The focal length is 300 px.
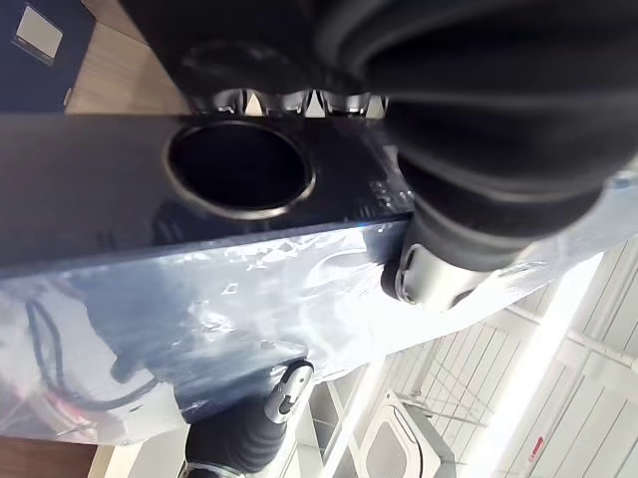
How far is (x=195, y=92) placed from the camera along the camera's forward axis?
0.08m

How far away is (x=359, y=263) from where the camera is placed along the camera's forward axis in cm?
10.4

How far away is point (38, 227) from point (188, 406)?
151 millimetres

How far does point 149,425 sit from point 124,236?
6.61 inches

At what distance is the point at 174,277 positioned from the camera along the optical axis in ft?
0.24

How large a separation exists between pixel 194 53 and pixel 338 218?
47 mm

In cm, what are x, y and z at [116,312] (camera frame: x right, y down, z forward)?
(-5.5, 1.7, 7.9)

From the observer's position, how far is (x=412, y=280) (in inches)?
3.76

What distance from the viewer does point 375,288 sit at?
12.7 centimetres

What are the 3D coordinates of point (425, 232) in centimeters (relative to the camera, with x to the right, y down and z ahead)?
(2.6, -0.4, 8.0)

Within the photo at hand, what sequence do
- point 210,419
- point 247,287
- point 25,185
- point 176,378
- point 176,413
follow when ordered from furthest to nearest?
point 210,419 → point 176,413 → point 176,378 → point 247,287 → point 25,185

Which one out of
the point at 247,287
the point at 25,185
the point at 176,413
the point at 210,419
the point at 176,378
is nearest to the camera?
the point at 25,185

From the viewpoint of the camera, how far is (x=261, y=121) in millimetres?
83

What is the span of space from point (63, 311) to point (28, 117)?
53mm

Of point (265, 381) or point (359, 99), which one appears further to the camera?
point (265, 381)

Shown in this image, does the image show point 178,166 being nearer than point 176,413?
Yes

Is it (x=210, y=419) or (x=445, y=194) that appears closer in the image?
(x=445, y=194)

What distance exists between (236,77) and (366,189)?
0.143 feet

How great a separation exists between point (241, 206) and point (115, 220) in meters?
0.03

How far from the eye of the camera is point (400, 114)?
0.06 meters

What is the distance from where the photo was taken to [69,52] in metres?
0.54

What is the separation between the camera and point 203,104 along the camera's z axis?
0.288ft

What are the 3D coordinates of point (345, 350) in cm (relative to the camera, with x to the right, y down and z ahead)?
(1.1, 6.4, 18.7)
